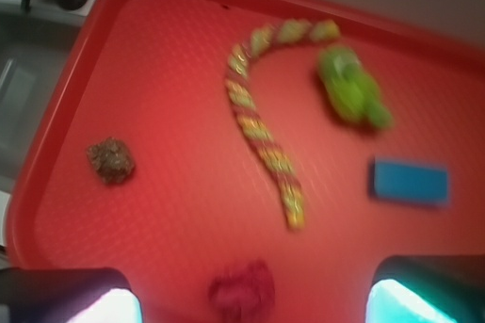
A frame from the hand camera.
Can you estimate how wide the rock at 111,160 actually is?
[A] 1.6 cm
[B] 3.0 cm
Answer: [B]
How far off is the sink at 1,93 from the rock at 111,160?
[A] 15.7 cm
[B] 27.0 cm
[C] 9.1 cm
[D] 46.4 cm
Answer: [A]
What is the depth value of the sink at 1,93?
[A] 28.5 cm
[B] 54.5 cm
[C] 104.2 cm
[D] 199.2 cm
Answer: [A]
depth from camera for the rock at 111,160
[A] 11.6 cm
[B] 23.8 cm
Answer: [B]
